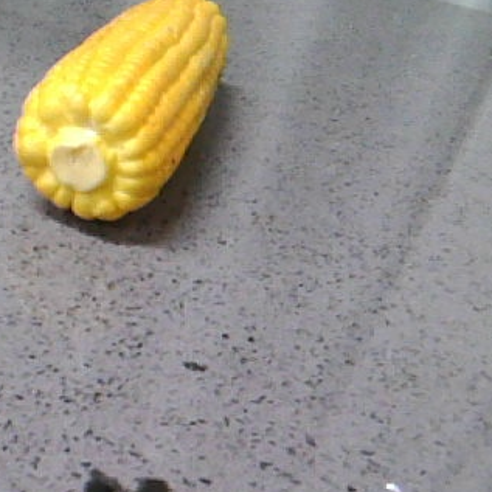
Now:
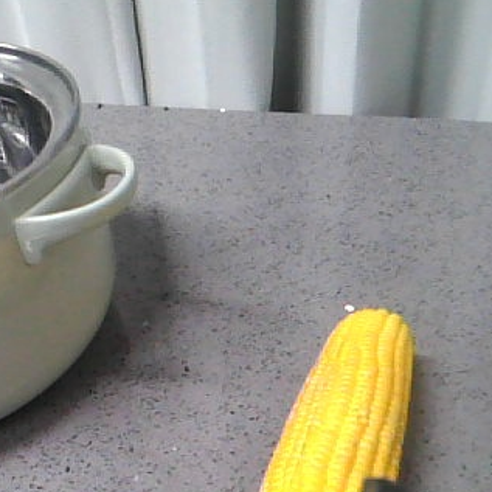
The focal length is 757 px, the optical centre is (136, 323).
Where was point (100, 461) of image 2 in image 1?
out of view
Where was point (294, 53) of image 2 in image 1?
out of view
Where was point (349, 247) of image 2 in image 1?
hidden
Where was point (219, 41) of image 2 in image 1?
out of view
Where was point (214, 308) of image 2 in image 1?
[6, 14]
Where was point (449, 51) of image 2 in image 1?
out of view
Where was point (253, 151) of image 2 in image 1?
out of view
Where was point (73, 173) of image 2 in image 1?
out of view
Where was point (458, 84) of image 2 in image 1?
out of view
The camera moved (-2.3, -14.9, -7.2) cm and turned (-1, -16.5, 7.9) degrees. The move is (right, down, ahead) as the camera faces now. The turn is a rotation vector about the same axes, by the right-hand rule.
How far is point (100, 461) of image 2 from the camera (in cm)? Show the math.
Match in image 1: out of view, so can't triangulate
Estimated depth ≈ 37.8 cm
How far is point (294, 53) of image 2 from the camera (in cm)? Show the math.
Match in image 1: out of view, so can't triangulate
Estimated depth ≈ 66.4 cm
